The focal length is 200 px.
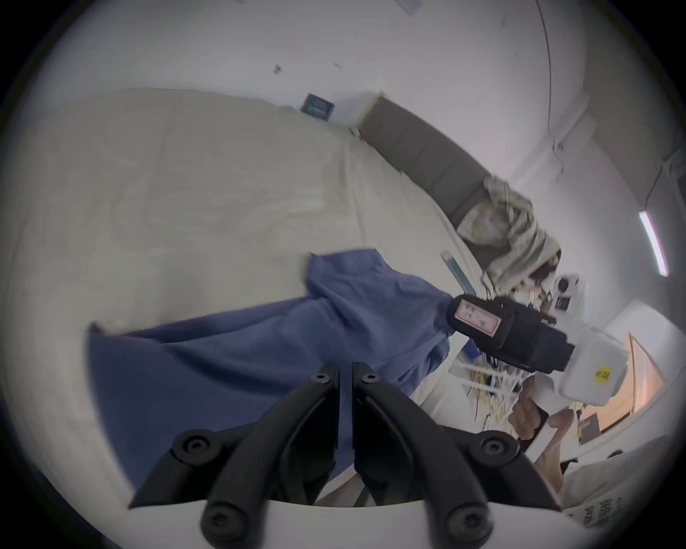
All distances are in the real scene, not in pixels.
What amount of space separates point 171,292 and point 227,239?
0.088 m

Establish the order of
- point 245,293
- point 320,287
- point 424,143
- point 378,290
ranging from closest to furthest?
point 245,293, point 320,287, point 378,290, point 424,143

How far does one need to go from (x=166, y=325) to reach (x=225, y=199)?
180 mm

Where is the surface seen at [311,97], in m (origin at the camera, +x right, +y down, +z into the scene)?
(-0.170, -0.946, 0.805)

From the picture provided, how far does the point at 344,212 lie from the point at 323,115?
98.4 centimetres

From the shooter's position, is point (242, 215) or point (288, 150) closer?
point (242, 215)

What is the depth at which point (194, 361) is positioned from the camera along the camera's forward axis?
0.119 m

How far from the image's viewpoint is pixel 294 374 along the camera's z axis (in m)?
0.156

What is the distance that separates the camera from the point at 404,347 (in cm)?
21.7

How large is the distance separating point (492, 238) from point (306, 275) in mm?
692

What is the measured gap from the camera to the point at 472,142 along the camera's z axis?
1609mm

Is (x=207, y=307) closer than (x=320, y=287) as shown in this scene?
Yes

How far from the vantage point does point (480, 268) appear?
0.645m

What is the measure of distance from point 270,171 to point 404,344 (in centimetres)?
35.1

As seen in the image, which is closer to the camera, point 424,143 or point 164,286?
point 164,286

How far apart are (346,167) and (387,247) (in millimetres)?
287

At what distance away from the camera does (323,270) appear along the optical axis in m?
0.250

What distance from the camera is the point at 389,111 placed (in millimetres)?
850

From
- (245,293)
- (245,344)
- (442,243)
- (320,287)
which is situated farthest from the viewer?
(442,243)

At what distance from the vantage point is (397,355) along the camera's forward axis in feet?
0.685

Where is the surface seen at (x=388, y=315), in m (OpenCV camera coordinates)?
(0.054, 0.048, 0.239)

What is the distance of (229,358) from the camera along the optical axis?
0.134 m

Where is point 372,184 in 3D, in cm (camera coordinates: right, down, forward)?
(8.2, -26.1, 54.3)
